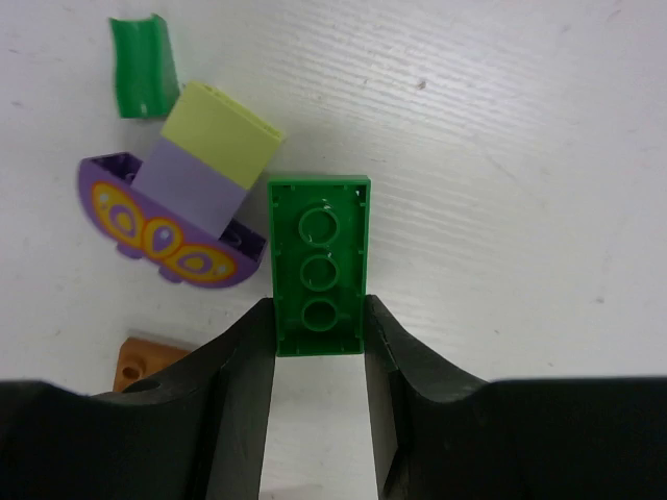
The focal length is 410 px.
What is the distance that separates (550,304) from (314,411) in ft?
0.391

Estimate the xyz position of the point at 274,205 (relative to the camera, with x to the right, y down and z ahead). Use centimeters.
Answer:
(-2.0, -1.5, 13.3)

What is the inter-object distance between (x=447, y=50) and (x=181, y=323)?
0.497ft

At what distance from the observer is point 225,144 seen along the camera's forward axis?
12.5 cm

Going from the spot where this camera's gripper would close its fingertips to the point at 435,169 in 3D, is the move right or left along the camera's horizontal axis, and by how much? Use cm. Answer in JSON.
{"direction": "right", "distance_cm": 4.4}

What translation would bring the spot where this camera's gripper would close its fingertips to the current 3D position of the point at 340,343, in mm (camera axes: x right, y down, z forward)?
(7, 14, 4)

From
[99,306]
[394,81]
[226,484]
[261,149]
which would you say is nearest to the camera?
[226,484]

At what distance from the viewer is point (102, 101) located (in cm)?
14.7

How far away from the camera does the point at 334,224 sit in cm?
13.9

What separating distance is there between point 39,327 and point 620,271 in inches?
9.99

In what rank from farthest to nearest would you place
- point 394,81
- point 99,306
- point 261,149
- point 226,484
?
point 99,306, point 394,81, point 261,149, point 226,484

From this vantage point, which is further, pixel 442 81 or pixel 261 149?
pixel 442 81

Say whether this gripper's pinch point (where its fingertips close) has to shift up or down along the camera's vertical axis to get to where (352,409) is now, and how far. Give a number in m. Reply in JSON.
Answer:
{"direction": "down", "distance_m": 0.055}

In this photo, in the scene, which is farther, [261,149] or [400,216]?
[400,216]

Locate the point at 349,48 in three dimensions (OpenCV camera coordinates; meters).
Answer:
(0.005, -0.073, 0.147)

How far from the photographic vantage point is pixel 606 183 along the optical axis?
0.168m

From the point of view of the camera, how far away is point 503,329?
0.610ft

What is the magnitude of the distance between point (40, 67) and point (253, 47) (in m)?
0.075

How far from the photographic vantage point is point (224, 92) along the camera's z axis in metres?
0.149

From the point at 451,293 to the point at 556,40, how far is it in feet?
0.344

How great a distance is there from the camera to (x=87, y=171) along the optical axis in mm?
125

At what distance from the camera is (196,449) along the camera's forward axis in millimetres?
63

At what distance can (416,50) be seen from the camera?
148 mm

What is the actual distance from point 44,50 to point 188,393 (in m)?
0.142

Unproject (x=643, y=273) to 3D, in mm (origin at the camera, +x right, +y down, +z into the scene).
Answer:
(137, 9, 181)

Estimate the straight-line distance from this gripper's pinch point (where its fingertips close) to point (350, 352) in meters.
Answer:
0.021

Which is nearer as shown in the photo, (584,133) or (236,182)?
(236,182)
